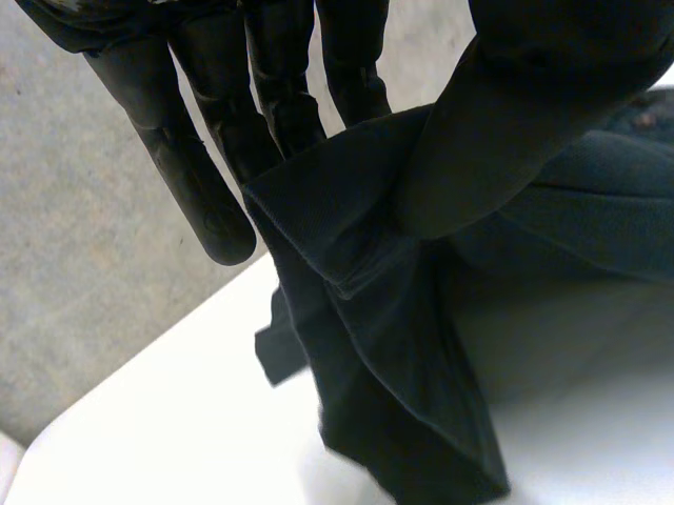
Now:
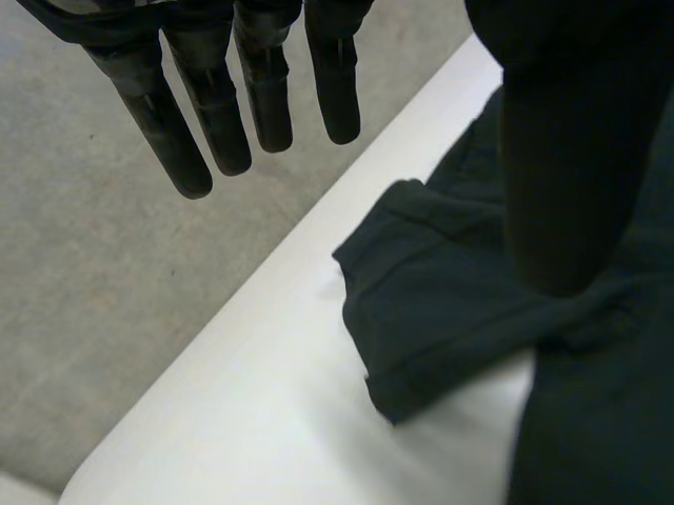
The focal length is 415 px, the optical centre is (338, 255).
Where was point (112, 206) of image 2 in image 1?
[132, 162]
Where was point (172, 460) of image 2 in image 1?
[144, 429]
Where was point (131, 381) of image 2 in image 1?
[120, 343]
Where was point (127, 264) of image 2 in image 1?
[138, 224]
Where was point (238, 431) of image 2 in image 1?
[218, 410]
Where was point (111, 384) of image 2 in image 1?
[99, 343]
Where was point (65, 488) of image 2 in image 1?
[34, 440]
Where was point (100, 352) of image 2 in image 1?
[94, 308]
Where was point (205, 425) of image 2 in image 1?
[185, 399]
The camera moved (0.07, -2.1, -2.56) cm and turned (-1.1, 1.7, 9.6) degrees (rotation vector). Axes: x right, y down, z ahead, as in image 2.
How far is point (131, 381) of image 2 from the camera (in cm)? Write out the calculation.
In image 1: (120, 343)
Lens distortion: small
Without the rotation = (120, 343) rotated by (1.1, -1.7, -9.6) degrees = (123, 373)
Parallax in x = 123 - 131 = -8 px, too small to triangulate
Estimated depth: about 65.0 cm
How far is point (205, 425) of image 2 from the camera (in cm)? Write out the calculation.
In image 1: (185, 399)
Lens distortion: small
Without the rotation = (185, 399) rotated by (1.1, -1.7, -9.6) degrees = (198, 416)
Parallax in y = 416 - 425 = -9 px, too small to triangulate
Estimated depth: about 47.5 cm
